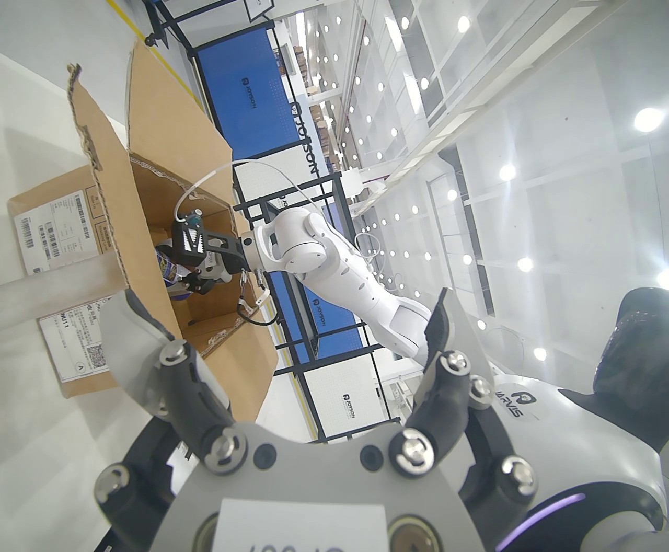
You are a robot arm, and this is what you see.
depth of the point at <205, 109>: 3.0 m
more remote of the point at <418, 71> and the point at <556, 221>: the point at <418, 71>
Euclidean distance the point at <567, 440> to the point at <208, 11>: 4.2 m
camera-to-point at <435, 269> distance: 5.5 m
